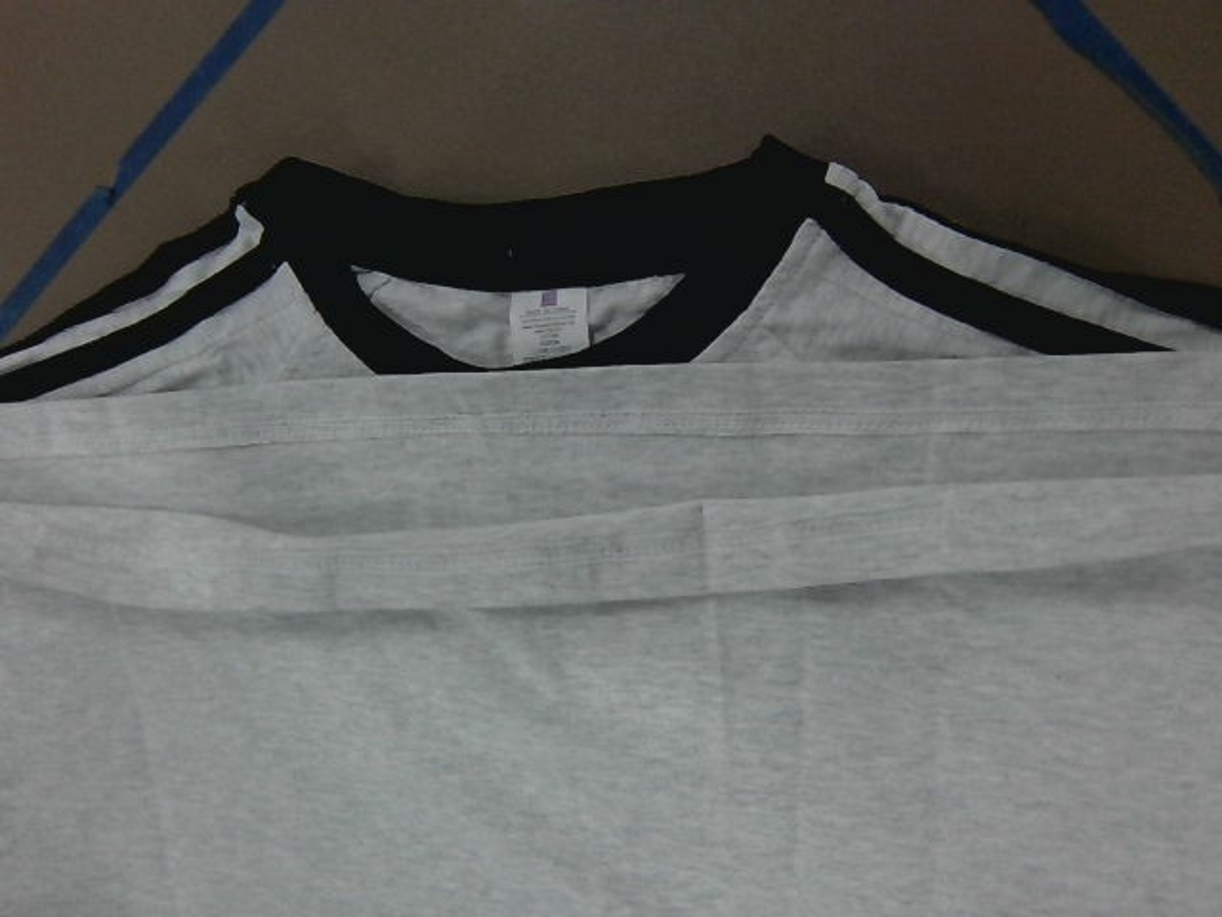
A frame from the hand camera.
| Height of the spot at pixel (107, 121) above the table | 0.0 inches. |
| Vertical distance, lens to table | 10.8 inches. |
